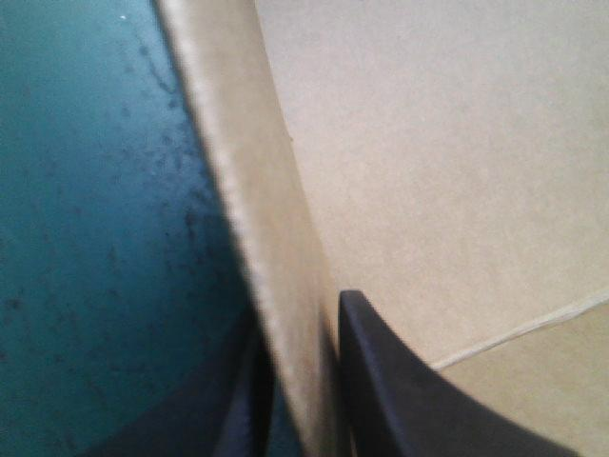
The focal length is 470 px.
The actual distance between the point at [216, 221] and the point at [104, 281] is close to 4.9 cm.
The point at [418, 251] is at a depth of 19.6 cm.
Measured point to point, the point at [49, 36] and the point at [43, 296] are 10.2 cm apart.
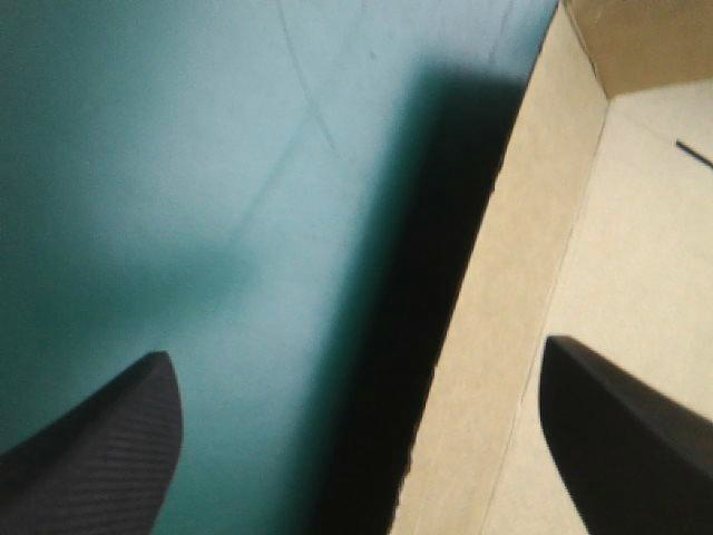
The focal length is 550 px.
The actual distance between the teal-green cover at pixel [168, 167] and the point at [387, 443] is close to 14.7 cm.
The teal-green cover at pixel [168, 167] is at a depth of 19.1 cm.
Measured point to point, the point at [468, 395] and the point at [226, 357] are 9.5 cm apart.
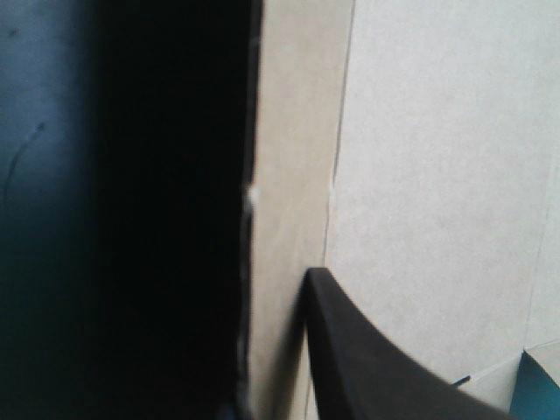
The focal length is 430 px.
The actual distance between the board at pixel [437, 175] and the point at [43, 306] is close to 16.5 cm.
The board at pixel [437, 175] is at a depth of 20.0 cm.
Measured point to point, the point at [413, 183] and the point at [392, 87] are 4.4 cm apart.
